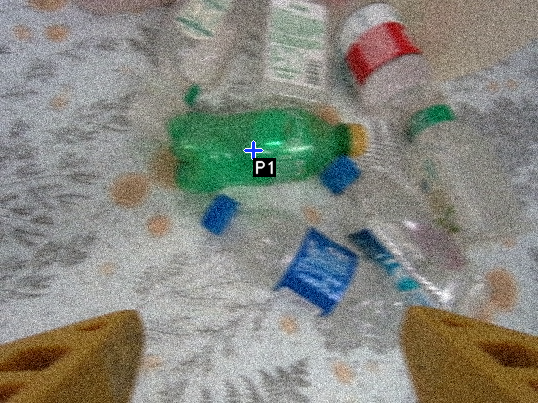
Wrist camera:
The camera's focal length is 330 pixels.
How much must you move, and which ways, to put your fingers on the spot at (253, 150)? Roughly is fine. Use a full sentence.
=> Along the gripper's own axes, the spot at (253, 150) is offset from the fingertips by 1 centimeter to the left, 0 centimeters up and 16 centimeters forward.
